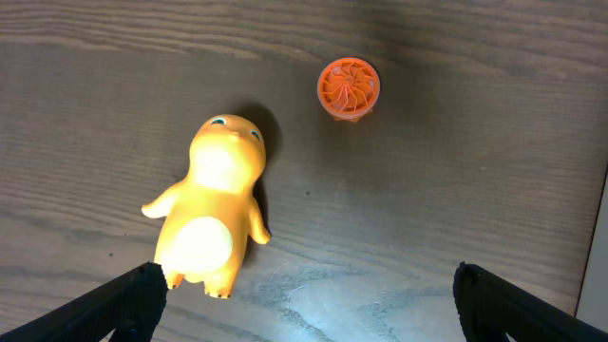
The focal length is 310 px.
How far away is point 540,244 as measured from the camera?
243 millimetres

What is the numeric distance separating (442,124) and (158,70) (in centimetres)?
27.8

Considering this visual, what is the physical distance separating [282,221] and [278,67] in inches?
5.66

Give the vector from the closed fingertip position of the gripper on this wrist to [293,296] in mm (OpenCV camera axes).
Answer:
(-11, 75, 172)

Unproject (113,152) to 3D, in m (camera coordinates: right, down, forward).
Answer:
(-0.195, -0.019, 0.309)

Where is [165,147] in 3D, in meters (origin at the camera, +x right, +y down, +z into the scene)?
(-0.137, -0.023, 0.300)

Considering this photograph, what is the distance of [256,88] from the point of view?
0.29 metres

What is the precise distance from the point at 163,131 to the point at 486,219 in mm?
303

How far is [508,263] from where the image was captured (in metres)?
0.24

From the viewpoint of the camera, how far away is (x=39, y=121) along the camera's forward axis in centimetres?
32.6

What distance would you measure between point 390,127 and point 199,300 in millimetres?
232

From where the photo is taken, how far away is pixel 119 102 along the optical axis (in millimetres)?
314

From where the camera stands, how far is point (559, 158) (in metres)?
0.25

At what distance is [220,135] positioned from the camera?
22.3 cm

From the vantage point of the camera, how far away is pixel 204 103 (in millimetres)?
299

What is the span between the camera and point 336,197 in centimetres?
27.0

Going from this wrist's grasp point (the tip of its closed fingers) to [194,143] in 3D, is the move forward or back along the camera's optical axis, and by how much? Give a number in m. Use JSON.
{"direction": "forward", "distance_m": 0.134}

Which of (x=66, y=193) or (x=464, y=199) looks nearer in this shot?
(x=464, y=199)

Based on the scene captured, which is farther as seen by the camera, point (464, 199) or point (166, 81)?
point (166, 81)

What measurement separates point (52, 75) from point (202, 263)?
0.29 m

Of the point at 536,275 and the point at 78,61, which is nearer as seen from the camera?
the point at 536,275

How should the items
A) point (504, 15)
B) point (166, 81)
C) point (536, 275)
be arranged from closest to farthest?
point (536, 275) → point (504, 15) → point (166, 81)

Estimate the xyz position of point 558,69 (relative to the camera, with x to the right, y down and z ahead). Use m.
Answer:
(0.209, -0.085, 0.254)

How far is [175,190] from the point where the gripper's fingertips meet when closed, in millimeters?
175

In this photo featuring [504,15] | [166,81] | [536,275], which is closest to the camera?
[536,275]

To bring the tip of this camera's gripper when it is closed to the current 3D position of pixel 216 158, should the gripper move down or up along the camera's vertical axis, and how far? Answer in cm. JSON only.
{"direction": "up", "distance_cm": 4.4}

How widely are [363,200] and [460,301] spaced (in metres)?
0.18
